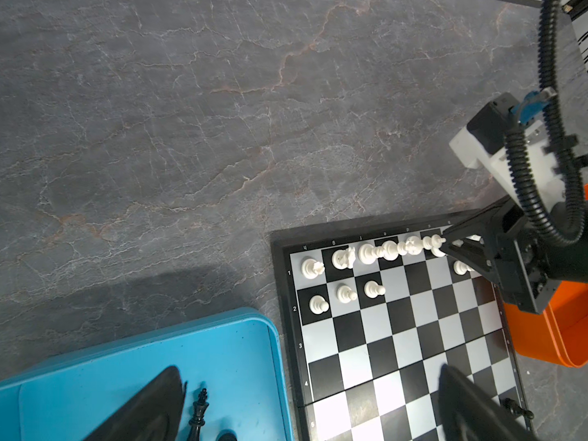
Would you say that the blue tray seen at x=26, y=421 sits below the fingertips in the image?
yes
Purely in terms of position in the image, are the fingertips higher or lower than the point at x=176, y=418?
higher
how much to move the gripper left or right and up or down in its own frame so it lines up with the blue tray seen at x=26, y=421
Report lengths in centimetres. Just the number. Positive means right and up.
[-20.5, -12.1]
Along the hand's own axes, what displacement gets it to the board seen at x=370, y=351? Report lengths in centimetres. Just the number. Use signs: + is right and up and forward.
[6.1, -14.5, 13.1]
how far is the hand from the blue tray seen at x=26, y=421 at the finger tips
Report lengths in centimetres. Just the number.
24.5
